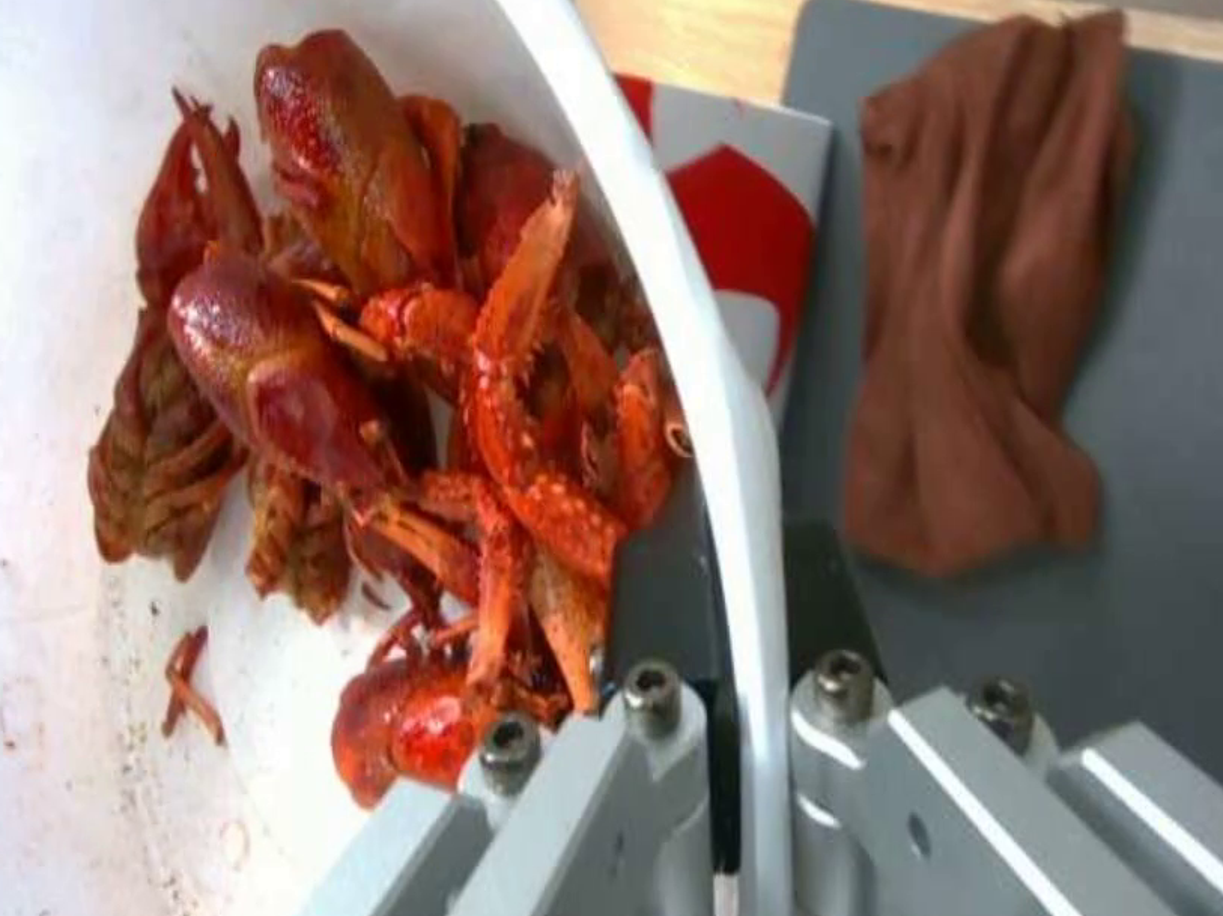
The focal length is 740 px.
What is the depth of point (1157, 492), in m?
0.331
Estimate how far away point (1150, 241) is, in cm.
32.9
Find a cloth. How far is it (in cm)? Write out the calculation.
Pixel: (1001, 149)
Opposite edges: (868, 286), (1100, 297)
Size in pixels = sqrt((1100 - 868)^2 + (297 - 286)^2) = 232 px
Real size: about 10.8 cm
Depth = focal length * real size / size in pixels = 740 * 10.8 / 232 = 34.4 cm
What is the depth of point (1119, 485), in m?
0.342
